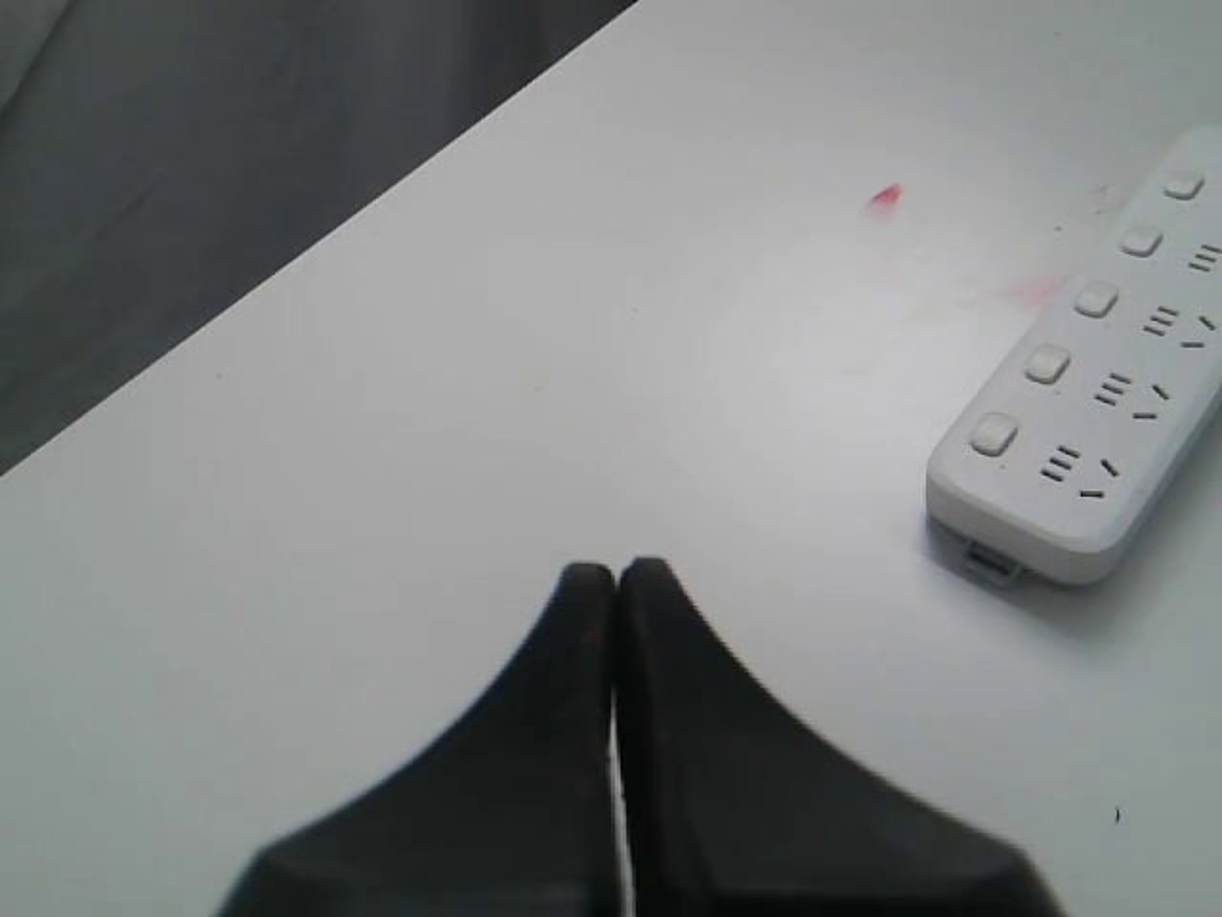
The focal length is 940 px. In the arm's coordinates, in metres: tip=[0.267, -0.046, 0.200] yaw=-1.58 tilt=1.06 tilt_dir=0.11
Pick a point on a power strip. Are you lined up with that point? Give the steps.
Power strip: at (1093, 402)
Going straight down, the gripper lands: below the picture
Error right in the picture ≈ 0.146 m
Error up in the picture ≈ 0.184 m
Picture right, in the arm's axes = (cos(yaw), sin(yaw)) = (cos(-1.58), sin(-1.58)) = (-0.009, -1.000)
Picture up, in the arm's axes = (-sin(yaw), cos(yaw)) = (1.000, -0.009)
Move = error right · picture right + error up · picture up = 0.146 · (-0.009, -1.000) + 0.184 · (1.000, -0.009) = (0.183, -0.148) m
Goal = tip + move = (0.267, -0.046) + (0.183, -0.148) = (0.450, -0.194) m
Distance to move = √(0.183² + (-0.148)²) = 0.235 m
Lined up (within 0.02 m)? 0.235 ≥ 0.02, so no
